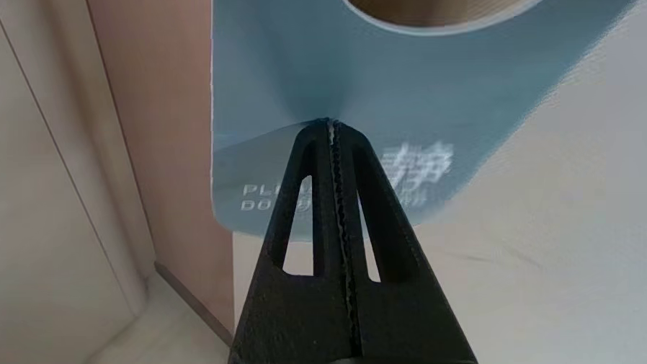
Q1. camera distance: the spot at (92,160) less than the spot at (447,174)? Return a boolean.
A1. False

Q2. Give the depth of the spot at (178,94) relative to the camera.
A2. 0.533 meters

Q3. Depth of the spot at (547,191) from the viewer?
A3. 0.196 meters

